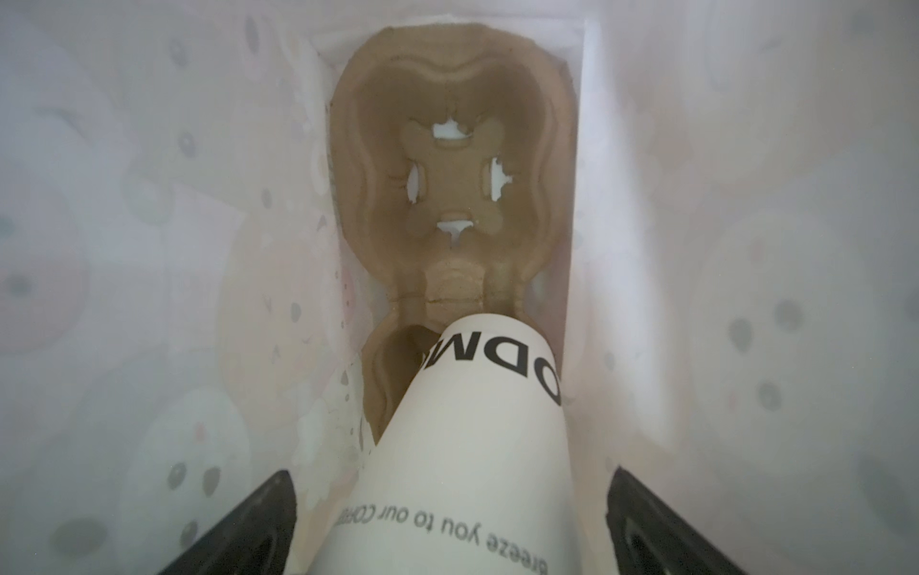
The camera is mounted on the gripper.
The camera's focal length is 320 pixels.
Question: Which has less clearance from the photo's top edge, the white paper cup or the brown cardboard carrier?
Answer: the brown cardboard carrier

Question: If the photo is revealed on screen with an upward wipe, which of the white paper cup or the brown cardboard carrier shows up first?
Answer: the white paper cup

